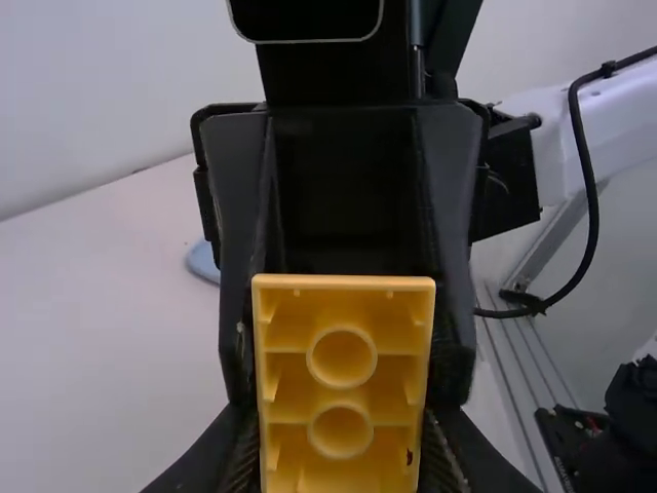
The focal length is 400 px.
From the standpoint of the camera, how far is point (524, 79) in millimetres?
796

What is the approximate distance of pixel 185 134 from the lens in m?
0.802

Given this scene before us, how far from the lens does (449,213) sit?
9.0cm

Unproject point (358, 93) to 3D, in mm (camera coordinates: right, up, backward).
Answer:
(7, 54, -139)

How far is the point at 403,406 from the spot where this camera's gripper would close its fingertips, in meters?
0.022

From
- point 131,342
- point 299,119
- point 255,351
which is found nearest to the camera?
point 255,351

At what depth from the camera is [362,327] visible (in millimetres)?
74

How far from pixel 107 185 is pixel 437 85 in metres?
0.569

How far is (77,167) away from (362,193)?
56.5 centimetres

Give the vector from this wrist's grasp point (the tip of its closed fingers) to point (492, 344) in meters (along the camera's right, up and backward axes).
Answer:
(0.266, -0.127, -0.592)

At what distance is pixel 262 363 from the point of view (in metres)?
0.074

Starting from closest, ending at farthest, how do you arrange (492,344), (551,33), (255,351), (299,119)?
(255,351)
(299,119)
(492,344)
(551,33)

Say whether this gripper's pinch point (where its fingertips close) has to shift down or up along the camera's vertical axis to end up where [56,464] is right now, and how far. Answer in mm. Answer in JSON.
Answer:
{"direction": "down", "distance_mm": 113}

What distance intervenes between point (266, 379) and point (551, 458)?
0.516 meters

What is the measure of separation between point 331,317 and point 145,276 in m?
0.457

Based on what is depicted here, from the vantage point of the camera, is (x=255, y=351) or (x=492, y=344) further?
(x=492, y=344)

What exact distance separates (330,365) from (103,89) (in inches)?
23.48

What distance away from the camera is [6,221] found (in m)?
0.449

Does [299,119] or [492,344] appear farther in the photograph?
[492,344]

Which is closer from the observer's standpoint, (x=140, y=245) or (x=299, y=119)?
(x=299, y=119)

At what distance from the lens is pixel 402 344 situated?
74 millimetres

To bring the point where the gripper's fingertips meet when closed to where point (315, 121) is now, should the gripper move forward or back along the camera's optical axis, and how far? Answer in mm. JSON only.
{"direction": "forward", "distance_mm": 29}

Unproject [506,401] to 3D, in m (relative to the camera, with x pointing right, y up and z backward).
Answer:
(0.244, -0.217, -0.574)

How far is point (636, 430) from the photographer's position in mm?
363

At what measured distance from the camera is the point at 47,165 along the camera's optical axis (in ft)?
1.628

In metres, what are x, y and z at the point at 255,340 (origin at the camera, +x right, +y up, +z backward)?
(-0.015, -0.016, -0.073)

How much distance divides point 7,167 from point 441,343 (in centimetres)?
54.3
